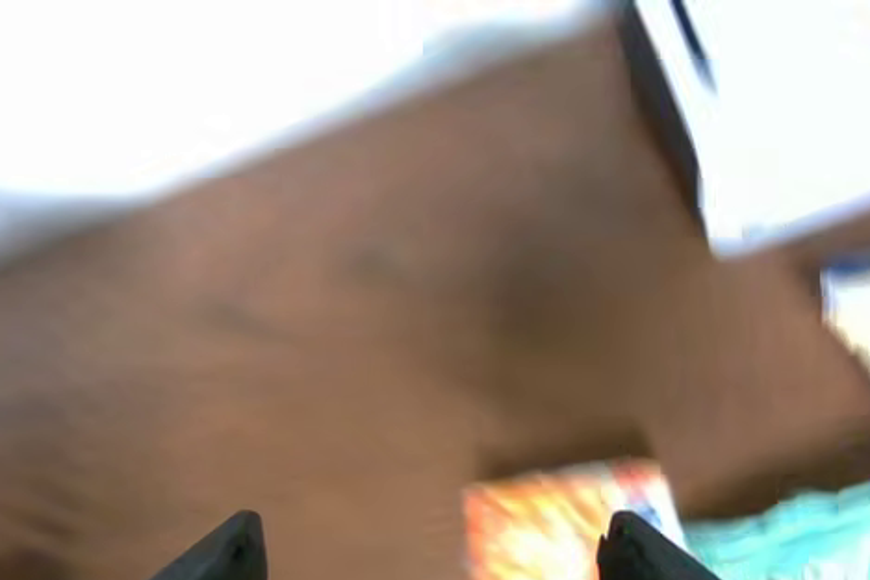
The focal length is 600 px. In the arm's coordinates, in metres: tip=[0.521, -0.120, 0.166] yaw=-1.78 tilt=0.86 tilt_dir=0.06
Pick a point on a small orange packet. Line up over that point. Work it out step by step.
Small orange packet: pixel (561, 554)
Spot straight below the gripper: (536, 557)
Offset right in the picture ≈ 0.009 m
Offset up in the picture ≈ 0.001 m
Picture right, in the arm's axes = (cos(yaw), sin(yaw)) = (cos(-1.78), sin(-1.78)) = (-0.208, -0.978)
Picture up, in the arm's axes = (-sin(yaw), cos(yaw)) = (0.978, -0.208)
Move = offset right × picture right + offset up × picture up = 0.009 × (-0.208, -0.978) + 0.001 × (0.978, -0.208) = (-0.001, -0.009) m
Goal = tip + move = (0.521, -0.120) + (-0.001, -0.009) = (0.520, -0.129) m
Length of the move = √((-0.001)² + (-0.009)²) = 0.009 m
Lined up already (within 0.02 m)? 0.009 < 0.02, so yes
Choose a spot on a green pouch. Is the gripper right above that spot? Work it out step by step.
Green pouch: pixel (841, 545)
Spot straight below the gripper: (536, 557)
Offset right in the picture ≈ 0.100 m
Offset up in the picture ≈ 0.004 m
Picture right, in the arm's axes = (cos(yaw), sin(yaw)) = (cos(-1.78), sin(-1.78)) = (-0.208, -0.978)
Picture up, in the arm's axes = (-sin(yaw), cos(yaw)) = (0.978, -0.208)
Move = offset right × picture right + offset up × picture up = 0.100 × (-0.208, -0.978) + 0.004 × (0.978, -0.208) = (-0.017, -0.099) m
Goal = tip + move = (0.521, -0.120) + (-0.017, -0.099) = (0.504, -0.219) m
Length of the move = √((-0.017)² + (-0.099)²) = 0.100 m
Lined up (within 0.02 m)? 0.100 ≥ 0.02, so no
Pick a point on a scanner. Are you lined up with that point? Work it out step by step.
Scanner: pixel (811, 112)
Spot straight below the gripper: (536, 557)
Offset right in the picture ≈ 0.109 m
Offset up in the picture ≈ 0.148 m
Picture right, in the arm's axes = (cos(yaw), sin(yaw)) = (cos(-1.78), sin(-1.78)) = (-0.208, -0.978)
Picture up, in the arm's axes = (-sin(yaw), cos(yaw)) = (0.978, -0.208)
Move = offset right × picture right + offset up × picture up = 0.109 × (-0.208, -0.978) + 0.148 × (0.978, -0.208) = (0.122, -0.137) m
Goal = tip + move = (0.521, -0.120) + (0.122, -0.137) = (0.643, -0.257) m
Length of the move = √(0.122² + (-0.137)²) = 0.183 m
Lined up (within 0.02 m)? 0.183 ≥ 0.02, so no
